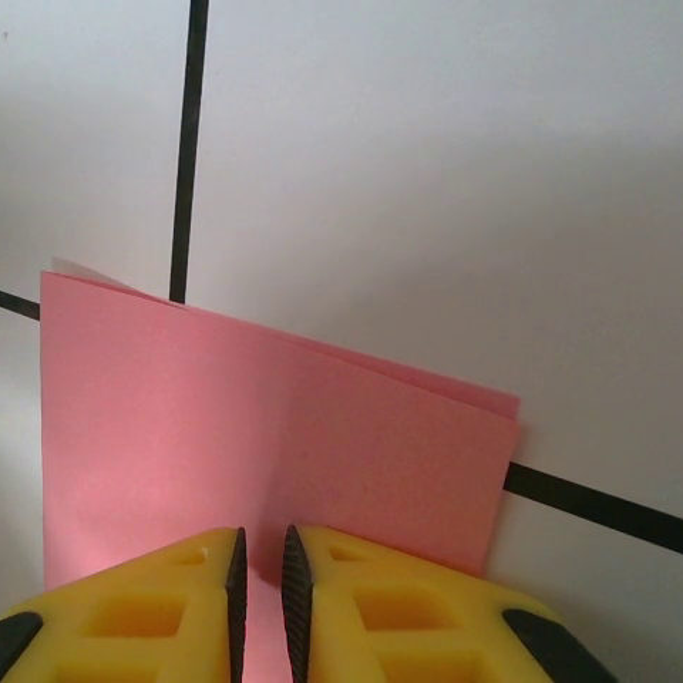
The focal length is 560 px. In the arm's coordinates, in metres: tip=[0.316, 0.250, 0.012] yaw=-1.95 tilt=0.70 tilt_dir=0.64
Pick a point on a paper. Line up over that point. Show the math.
Paper: pixel (194, 420)
Spot straight below the gripper: (276, 550)
Error right in the picture ~ -0.018 m
Error up in the picture ~ 0.020 m
Picture right, in the arm's axes = (cos(yaw), sin(yaw)) = (cos(-1.95), sin(-1.95)) = (-0.370, -0.929)
Picture up, in the arm's axes = (-sin(yaw), cos(yaw)) = (0.929, -0.370)
Move = error right * picture right + error up * picture up = -0.018 * (-0.370, -0.929) + 0.020 * (0.929, -0.370) = (0.025, 0.009) m
Goal = tip + move = (0.316, 0.250) + (0.025, 0.009) = (0.341, 0.259) m
Length of the move = sqrt(0.025**2 + 0.009**2) = 0.027 m
Already lined up (within 0.02 m)? 0.027 >= 0.02, so no
